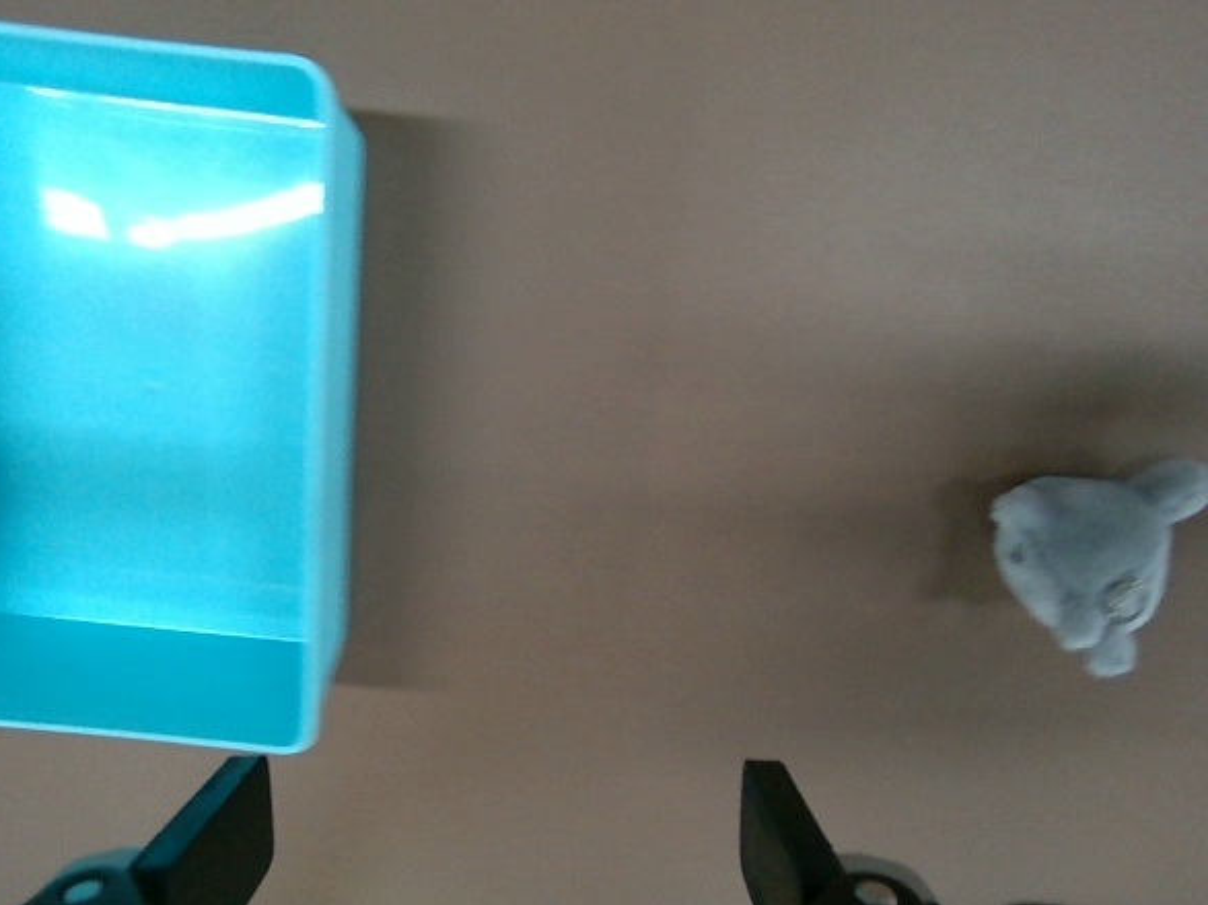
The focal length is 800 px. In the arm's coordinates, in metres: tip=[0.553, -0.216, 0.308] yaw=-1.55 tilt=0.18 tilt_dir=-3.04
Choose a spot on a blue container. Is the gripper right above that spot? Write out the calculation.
Blue container: pixel (126, 214)
Spot straight below the gripper: (528, 471)
Gap right in the picture ≈ -0.209 m
Gap up in the picture ≈ 0.146 m
Picture right, in the arm's axes = (cos(yaw), sin(yaw)) = (cos(-1.55), sin(-1.55)) = (0.021, -1.000)
Picture up, in the arm's axes = (-sin(yaw), cos(yaw)) = (1.000, 0.021)
Move = gap right × picture right + gap up × picture up = -0.209 × (0.021, -1.000) + 0.146 × (1.000, 0.021) = (0.142, 0.212) m
Goal = tip + move = (0.553, -0.216) + (0.142, 0.212) = (0.695, -0.004) m
Distance to move = √(0.142² + 0.212²) = 0.255 m
Lined up (within 0.02 m)? 0.255 ≥ 0.02, so no
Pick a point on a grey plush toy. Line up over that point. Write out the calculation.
Grey plush toy: pixel (1081, 546)
Spot straight below the gripper: (528, 471)
Gap right in the picture ≈ 0.289 m
Gap up in the picture ≈ -0.034 m
Picture right, in the arm's axes = (cos(yaw), sin(yaw)) = (cos(-1.55), sin(-1.55)) = (0.021, -1.000)
Picture up, in the arm's axes = (-sin(yaw), cos(yaw)) = (1.000, 0.021)
Move = gap right × picture right + gap up × picture up = 0.289 × (0.021, -1.000) + (-0.034) × (1.000, 0.021) = (-0.028, -0.290) m
Goal = tip + move = (0.553, -0.216) + (-0.028, -0.290) = (0.525, -0.506) m
Distance to move = √((-0.028)² + (-0.290)²) = 0.291 m
Lined up before the move (within 0.02 m)? 0.291 ≥ 0.02, so no
